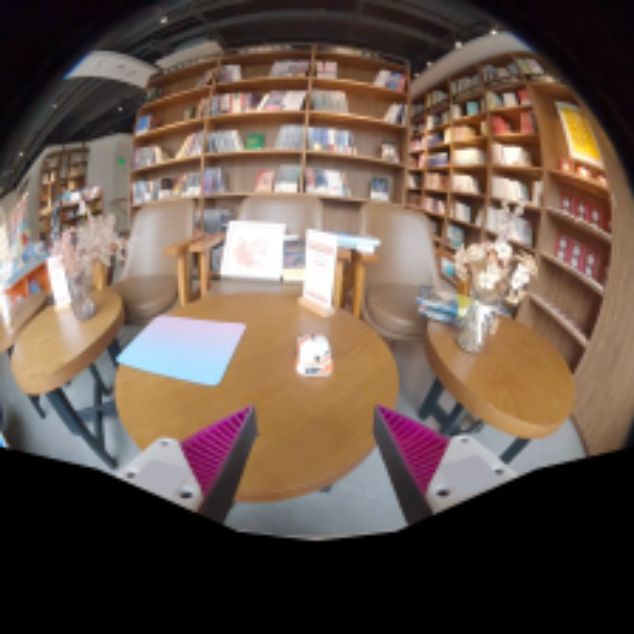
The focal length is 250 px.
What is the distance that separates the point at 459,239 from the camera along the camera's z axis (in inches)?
104.98

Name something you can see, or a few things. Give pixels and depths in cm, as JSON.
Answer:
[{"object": "flower vase", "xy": [485, 284], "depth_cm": 41.3}, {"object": "small pale mouse", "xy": [315, 358], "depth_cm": 43.9}, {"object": "round wooden table", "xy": [284, 411], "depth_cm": 36.5}, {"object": "white upright panel", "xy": [256, 250], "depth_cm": 112.0}]

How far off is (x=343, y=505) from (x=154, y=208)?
1654 mm

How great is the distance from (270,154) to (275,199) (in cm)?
96.2

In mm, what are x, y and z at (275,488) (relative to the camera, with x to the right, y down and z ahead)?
(-51, 214, 249)

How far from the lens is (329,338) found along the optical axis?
559mm

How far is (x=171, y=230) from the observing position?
110.7cm

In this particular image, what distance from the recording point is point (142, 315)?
2.672ft

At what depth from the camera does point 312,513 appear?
23.11 inches

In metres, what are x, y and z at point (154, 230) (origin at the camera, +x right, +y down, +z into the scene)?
(-0.903, -0.472, 1.091)

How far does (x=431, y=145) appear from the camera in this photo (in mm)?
2747

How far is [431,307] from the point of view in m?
0.69

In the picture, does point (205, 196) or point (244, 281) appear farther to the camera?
point (205, 196)

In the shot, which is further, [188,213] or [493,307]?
[188,213]

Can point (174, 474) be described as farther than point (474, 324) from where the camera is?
No

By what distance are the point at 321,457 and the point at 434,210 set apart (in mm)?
3709

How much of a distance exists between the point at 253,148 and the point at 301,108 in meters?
0.56

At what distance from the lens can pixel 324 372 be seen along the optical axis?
0.44 meters
